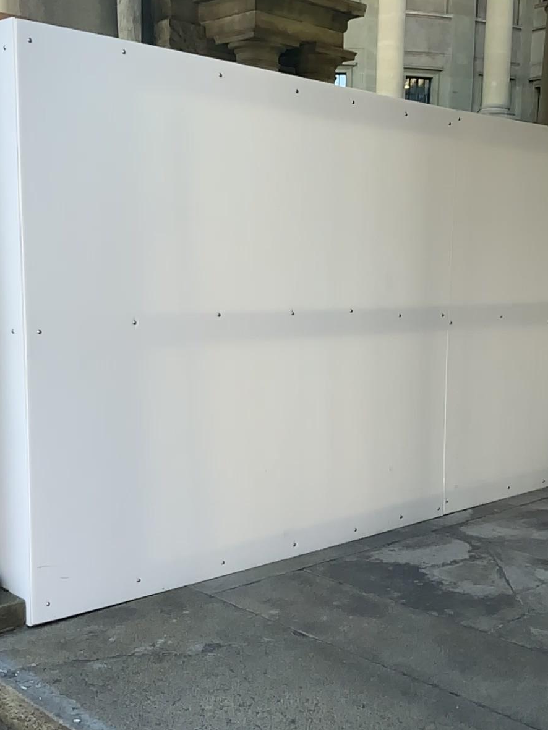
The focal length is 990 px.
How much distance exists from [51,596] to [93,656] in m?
0.39

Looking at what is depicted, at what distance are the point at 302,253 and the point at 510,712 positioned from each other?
2207 mm

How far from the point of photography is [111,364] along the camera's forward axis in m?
3.75

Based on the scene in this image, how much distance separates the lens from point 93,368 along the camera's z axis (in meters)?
3.69

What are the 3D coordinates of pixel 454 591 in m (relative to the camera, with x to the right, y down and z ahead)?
(0.74, 0.93, 3.96)

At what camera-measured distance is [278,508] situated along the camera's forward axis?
4.39 meters

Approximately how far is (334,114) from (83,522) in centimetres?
210

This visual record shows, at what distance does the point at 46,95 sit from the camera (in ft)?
11.4

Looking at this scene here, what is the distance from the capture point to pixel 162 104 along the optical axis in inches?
149

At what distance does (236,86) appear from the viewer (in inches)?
160

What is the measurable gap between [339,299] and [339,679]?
1.94 metres

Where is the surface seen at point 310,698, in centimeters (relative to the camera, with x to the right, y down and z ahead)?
(11, 103, 300)

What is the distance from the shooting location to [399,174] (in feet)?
15.6

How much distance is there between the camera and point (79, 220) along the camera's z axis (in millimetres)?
3587

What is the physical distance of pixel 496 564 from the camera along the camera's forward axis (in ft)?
14.1

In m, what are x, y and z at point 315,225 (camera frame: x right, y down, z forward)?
(0.19, -0.62, 4.40)
